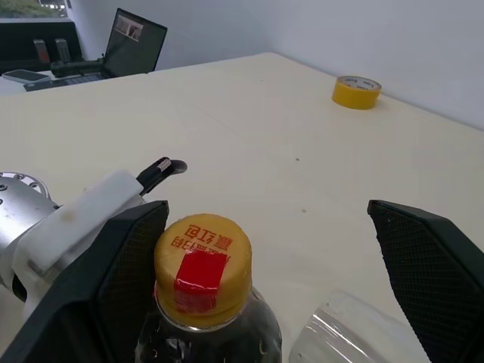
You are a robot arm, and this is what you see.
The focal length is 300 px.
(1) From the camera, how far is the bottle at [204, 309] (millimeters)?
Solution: 80 millimeters from the camera.
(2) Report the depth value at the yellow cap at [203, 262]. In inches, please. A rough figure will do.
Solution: That's 3 inches.
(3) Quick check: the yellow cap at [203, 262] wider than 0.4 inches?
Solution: Yes.
